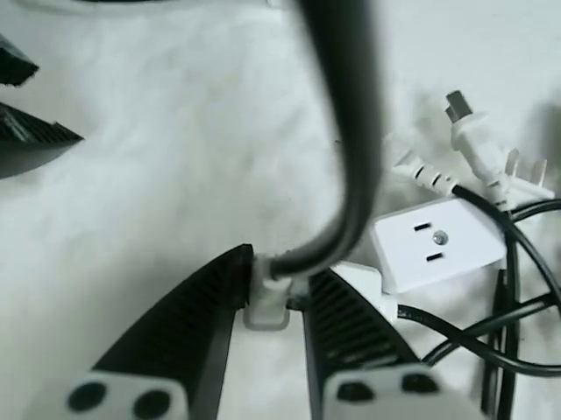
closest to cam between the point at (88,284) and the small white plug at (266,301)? small white plug at (266,301)
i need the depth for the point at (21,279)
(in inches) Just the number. 6.5
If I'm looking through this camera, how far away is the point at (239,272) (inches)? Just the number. 4.9
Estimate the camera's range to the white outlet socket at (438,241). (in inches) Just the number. 6.0
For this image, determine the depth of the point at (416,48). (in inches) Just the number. 8.4
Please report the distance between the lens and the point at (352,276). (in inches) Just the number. 5.8
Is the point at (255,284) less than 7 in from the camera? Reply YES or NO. YES
